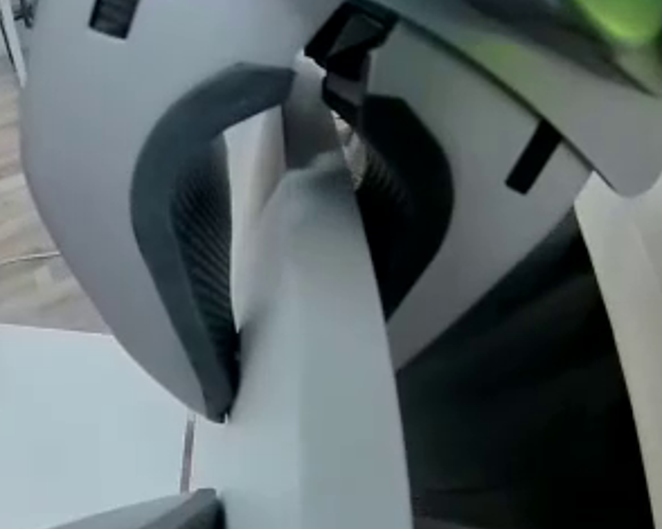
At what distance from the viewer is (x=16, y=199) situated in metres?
0.976

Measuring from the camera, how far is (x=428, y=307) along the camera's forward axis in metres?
0.091

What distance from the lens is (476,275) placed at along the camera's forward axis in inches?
3.45

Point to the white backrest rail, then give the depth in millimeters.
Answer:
(314, 345), 54 millimeters

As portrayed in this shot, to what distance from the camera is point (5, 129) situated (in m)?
1.208

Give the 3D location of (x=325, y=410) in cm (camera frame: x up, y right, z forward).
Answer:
(-2.1, 0.0, 4.7)

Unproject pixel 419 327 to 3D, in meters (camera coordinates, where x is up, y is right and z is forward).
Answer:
(-0.017, 0.025, 0.094)

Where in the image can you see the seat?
[32,435]

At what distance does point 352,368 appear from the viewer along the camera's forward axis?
52 mm

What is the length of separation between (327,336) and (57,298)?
110.7cm

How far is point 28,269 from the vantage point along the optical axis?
82.5 cm

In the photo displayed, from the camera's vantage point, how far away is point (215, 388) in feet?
0.305

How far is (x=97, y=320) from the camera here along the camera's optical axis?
81.7cm
